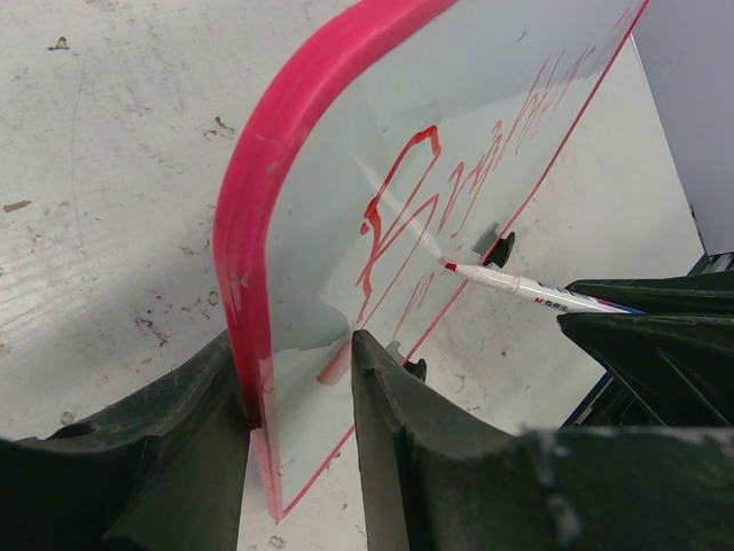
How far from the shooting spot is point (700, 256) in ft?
2.313

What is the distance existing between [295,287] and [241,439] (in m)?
0.050

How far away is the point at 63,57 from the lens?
248 millimetres

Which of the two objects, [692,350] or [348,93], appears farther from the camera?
[692,350]

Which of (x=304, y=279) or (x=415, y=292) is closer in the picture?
(x=304, y=279)

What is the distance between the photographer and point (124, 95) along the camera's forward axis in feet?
0.874

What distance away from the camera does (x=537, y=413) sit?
0.461m

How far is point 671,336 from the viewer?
21.8 cm

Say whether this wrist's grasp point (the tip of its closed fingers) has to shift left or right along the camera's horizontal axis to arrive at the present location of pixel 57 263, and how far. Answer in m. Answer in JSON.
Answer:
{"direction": "left", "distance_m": 0.137}

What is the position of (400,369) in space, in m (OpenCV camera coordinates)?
(0.007, 0.020, 0.108)

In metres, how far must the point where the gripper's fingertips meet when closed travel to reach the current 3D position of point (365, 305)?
0.022

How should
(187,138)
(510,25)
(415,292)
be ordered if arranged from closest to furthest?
(510,25)
(415,292)
(187,138)

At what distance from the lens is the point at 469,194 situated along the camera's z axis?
19.1 centimetres

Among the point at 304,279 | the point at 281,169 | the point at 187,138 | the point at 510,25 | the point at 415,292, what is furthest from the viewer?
the point at 187,138

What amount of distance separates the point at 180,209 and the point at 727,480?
11.17 inches

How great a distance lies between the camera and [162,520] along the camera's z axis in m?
0.064

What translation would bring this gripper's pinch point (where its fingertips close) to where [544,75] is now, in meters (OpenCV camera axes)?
(0.081, -0.088, 0.031)

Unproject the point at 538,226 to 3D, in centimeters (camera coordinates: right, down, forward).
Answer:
(16.2, -4.6, 49.1)

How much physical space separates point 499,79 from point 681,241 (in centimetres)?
65.4

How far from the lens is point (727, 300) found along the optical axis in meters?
0.228

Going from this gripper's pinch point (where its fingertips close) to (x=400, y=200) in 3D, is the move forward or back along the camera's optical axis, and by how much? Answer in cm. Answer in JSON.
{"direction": "back", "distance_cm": 2.9}

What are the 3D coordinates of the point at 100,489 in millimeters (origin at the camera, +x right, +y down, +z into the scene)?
(-27, 22, 47)

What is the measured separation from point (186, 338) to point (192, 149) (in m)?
0.111

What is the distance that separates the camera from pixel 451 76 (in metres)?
0.103

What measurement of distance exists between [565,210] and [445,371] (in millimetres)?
234

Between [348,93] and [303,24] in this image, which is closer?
[348,93]

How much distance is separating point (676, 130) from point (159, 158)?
0.738 metres
